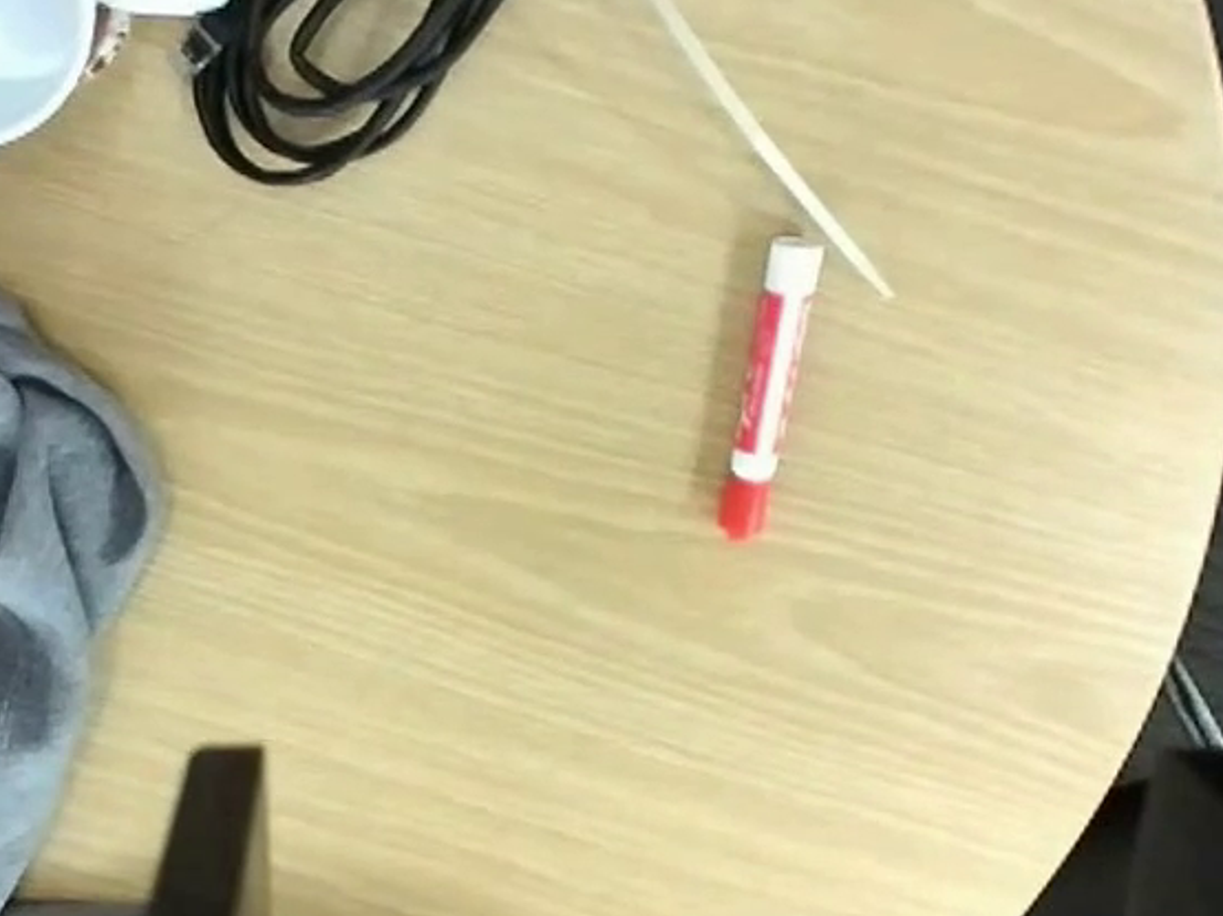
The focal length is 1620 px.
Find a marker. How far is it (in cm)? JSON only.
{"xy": [798, 257], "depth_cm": 59.2}
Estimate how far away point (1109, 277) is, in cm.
61.0
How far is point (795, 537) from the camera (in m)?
0.66
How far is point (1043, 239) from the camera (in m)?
0.60
